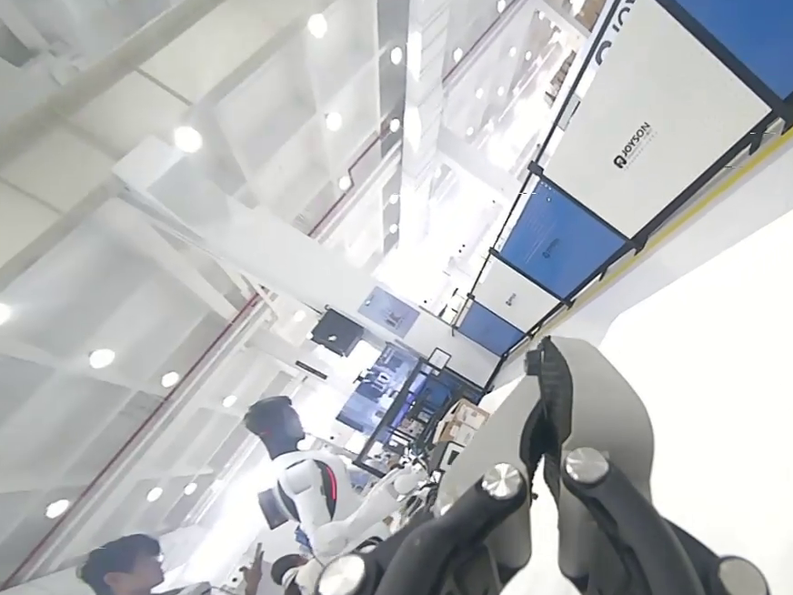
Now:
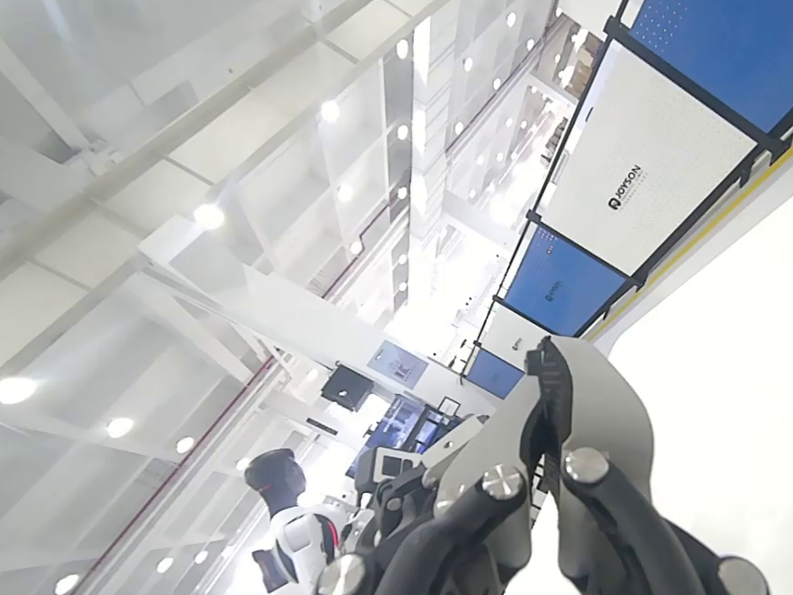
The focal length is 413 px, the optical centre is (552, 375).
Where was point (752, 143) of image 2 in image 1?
[766, 108]
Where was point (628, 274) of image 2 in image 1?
[629, 236]
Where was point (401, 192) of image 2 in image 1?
[393, 124]
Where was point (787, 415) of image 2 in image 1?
[760, 428]
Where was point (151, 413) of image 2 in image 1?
[133, 346]
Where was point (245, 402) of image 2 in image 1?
[231, 340]
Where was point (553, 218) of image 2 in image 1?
[555, 172]
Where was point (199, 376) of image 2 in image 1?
[182, 310]
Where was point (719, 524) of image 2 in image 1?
[696, 512]
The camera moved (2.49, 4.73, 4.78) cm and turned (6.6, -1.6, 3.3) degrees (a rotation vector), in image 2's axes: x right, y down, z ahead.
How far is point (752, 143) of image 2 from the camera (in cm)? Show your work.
Same point in image 1: (766, 108)
Lens distortion: small
Without the rotation = (766, 108) rotated by (-6.6, 1.6, -3.3) degrees = (752, 157)
Disparity in y = 157 - 143 = 14 px
Pixels from centre = 157 - 375 = -218 px
Depth = (focal length * move down - pixels from centre * move ahead) / disparity = (413 * 4.73 - (-218) * 4.78) / 14 = (1953.49 - (-1042.04)) / 14 = 2995.53 / 14 = 214.0 cm
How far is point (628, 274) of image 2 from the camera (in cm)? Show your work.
Same point in image 1: (629, 236)
Lens distortion: small
Without the rotation = (629, 236) rotated by (-6.6, 1.6, -3.3) degrees = (632, 282)
Disparity in y = 282 - 274 = 8 px, too small to triangulate
Estimated depth: about 322.1 cm
